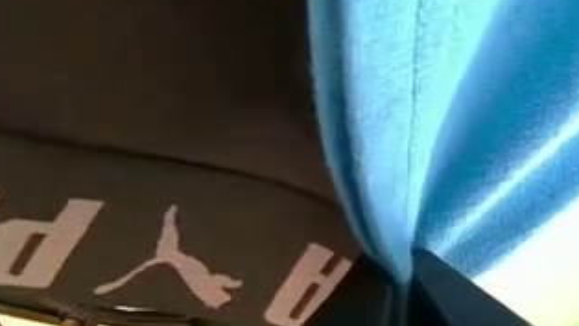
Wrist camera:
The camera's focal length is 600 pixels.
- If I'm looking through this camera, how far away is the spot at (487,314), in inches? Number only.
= 3.0
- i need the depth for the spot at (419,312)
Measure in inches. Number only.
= 3.6
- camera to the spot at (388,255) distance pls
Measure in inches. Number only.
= 4.0
